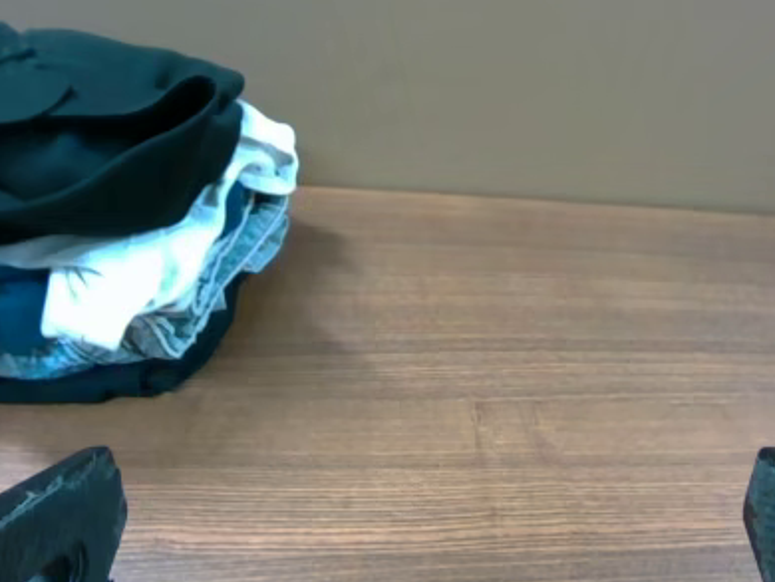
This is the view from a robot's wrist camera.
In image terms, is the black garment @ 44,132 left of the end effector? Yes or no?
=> Yes
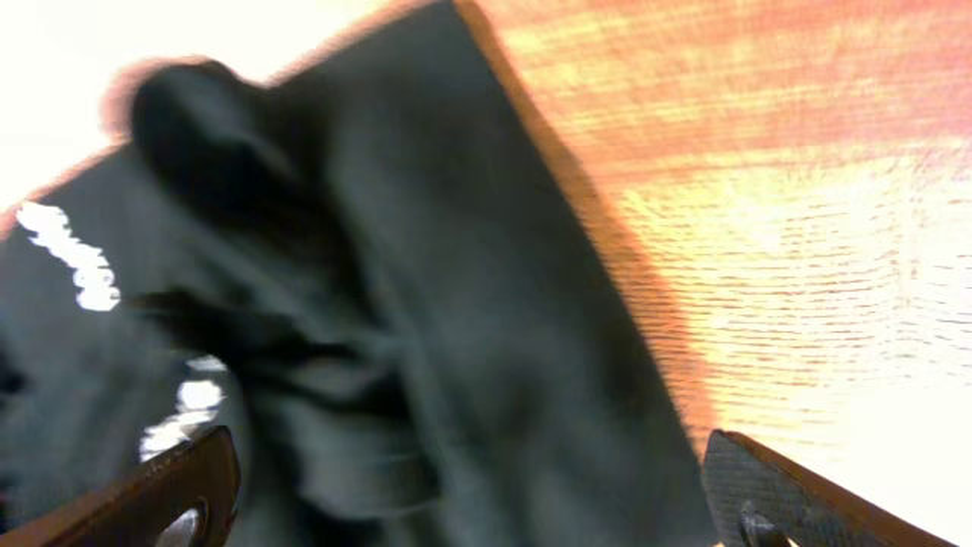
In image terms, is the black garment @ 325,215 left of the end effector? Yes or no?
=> Yes
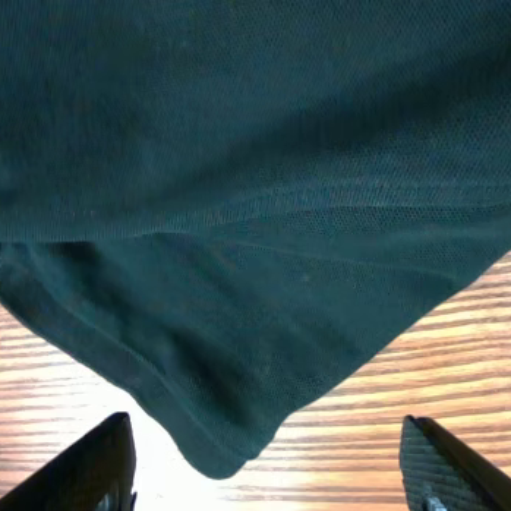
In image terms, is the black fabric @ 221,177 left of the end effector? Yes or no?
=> Yes
